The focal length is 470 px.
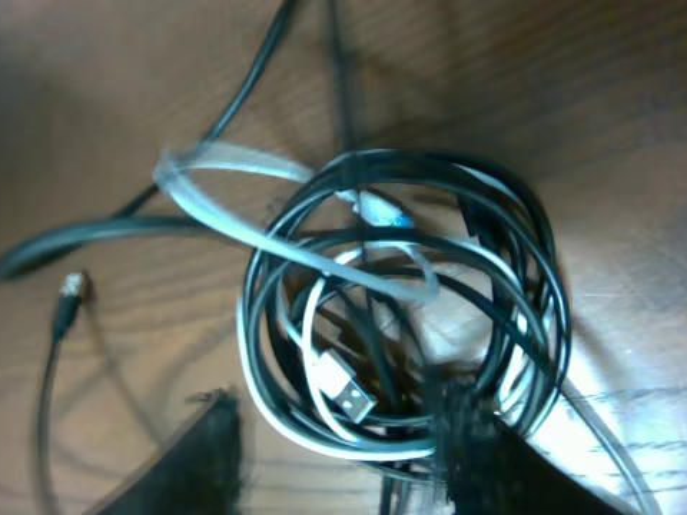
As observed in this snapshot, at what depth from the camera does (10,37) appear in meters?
0.24

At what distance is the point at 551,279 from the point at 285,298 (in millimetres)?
96

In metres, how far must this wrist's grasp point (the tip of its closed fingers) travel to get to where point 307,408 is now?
0.09

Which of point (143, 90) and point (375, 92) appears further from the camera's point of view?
point (143, 90)

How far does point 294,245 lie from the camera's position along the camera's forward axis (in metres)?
0.17

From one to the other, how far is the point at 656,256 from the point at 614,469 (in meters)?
0.08

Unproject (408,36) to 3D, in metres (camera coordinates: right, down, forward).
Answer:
(0.023, -0.080, 0.167)

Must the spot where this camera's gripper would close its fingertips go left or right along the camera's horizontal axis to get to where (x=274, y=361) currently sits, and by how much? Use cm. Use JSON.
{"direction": "left", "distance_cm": 2.7}

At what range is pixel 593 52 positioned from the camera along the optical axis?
14.7cm

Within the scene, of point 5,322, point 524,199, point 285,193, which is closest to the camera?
point 524,199

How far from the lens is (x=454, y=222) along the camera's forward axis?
171mm

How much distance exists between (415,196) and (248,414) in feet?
0.42

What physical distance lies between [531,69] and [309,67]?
0.267 feet

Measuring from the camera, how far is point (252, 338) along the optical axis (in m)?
0.17

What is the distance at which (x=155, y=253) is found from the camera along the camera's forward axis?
225 mm

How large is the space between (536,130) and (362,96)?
0.06 m

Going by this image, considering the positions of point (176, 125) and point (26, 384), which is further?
point (26, 384)

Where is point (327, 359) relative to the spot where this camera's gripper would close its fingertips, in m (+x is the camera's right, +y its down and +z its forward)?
(-0.003, 0.005, 0.086)

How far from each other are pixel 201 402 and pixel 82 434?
9.6 cm

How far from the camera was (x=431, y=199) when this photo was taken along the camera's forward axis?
17.3cm

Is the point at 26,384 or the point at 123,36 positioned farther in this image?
the point at 26,384

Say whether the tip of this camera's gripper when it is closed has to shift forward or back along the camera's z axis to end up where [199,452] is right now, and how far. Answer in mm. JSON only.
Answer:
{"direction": "back", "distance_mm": 28}

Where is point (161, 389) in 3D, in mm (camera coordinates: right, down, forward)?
(-95, 69, 237)

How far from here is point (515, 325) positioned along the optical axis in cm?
15.4

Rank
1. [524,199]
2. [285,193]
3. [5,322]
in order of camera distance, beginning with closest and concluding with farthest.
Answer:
[524,199]
[285,193]
[5,322]

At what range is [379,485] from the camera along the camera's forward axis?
0.20 meters

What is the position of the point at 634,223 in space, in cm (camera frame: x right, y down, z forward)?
(9.3, -1.1, 15.0)
